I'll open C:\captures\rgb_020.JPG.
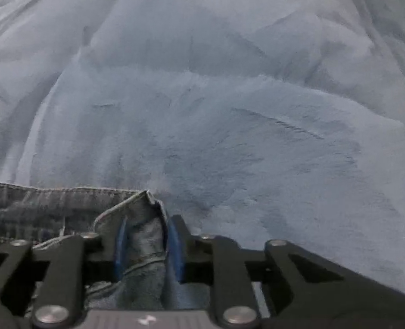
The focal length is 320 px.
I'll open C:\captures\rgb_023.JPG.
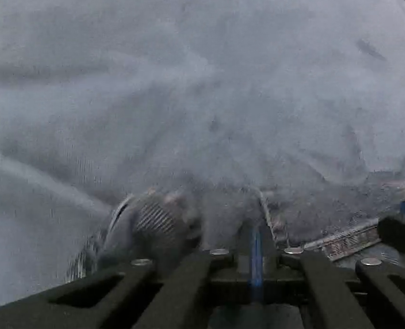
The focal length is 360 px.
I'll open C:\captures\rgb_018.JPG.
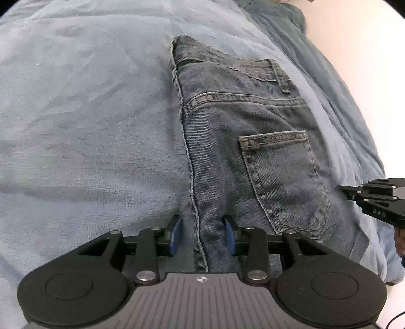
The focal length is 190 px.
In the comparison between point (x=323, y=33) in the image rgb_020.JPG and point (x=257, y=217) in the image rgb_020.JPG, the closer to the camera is point (x=257, y=217) in the image rgb_020.JPG.
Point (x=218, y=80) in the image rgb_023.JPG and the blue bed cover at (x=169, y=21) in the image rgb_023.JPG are 0.07 meters apart.
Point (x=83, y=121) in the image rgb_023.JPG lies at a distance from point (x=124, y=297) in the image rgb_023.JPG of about 0.13 meters.
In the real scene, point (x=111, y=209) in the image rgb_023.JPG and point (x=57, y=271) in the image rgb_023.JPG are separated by 0.04 meters, point to point.
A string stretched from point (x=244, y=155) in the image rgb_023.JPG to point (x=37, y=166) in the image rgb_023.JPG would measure 0.11 meters.
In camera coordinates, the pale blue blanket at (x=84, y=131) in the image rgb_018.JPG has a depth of 0.13 meters.
